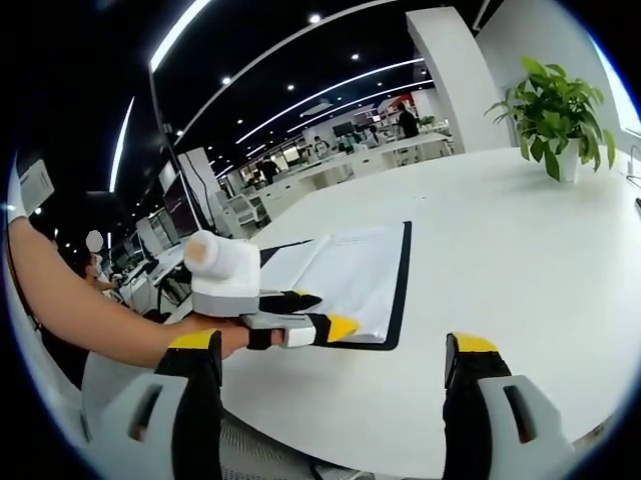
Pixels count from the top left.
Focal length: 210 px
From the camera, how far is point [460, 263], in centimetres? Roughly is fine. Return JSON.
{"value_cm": 27}
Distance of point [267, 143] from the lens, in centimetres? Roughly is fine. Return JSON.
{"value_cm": 537}
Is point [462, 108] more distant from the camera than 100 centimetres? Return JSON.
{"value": true}
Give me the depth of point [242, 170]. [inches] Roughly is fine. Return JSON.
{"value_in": 206}
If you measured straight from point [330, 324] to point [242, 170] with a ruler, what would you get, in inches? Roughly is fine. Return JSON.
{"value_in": 235}
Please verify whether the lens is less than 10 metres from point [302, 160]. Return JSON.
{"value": true}
